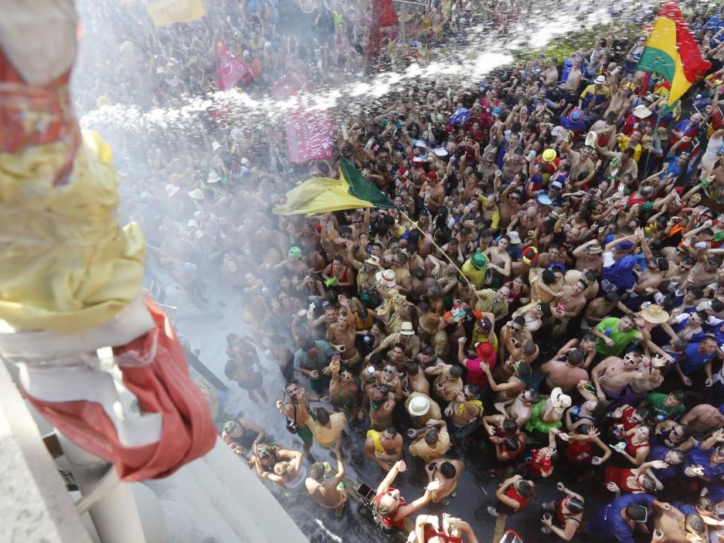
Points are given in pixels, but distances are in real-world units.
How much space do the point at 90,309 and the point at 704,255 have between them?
834 cm

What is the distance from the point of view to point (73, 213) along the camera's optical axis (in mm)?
1391

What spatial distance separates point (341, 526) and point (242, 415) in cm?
218

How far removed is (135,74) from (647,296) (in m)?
15.1

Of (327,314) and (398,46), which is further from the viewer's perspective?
(398,46)

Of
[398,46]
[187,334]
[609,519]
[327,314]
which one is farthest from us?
[398,46]

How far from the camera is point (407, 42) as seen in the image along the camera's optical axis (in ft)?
50.6

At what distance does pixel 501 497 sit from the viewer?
5.59 metres

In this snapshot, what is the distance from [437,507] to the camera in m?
6.15

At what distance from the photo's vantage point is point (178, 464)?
1769 millimetres

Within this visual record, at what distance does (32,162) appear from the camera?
1.24 meters

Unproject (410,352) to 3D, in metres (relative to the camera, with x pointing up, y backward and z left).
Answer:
(-1.14, -6.67, -0.68)

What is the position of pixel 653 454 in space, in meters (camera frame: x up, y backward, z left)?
(-2.19, -5.54, -3.48)

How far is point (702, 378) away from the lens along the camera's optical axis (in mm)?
6875

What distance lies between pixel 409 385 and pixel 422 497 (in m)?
1.39

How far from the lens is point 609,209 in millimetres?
8017

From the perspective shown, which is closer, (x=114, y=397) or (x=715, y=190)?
(x=114, y=397)

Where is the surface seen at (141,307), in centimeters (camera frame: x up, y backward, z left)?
(-12, -165, 73)

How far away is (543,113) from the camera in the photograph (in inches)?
399

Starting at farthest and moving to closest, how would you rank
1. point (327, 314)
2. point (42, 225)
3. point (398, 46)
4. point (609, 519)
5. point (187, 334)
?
point (398, 46), point (187, 334), point (327, 314), point (609, 519), point (42, 225)

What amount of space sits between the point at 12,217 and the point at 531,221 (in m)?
7.83

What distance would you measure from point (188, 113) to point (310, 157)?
19.5ft

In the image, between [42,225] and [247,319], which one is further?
[247,319]
